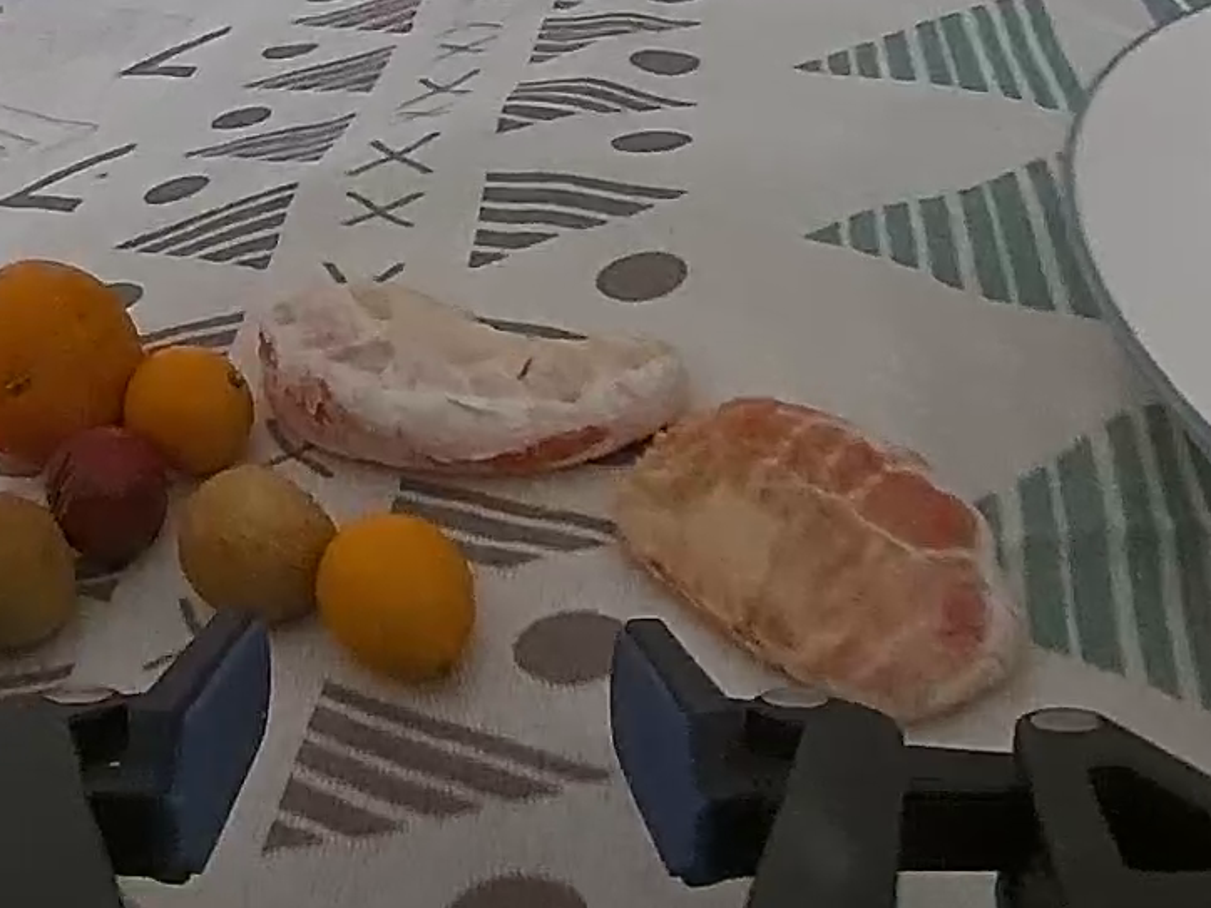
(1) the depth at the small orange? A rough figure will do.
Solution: 18 centimetres
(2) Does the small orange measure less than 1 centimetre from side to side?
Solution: No
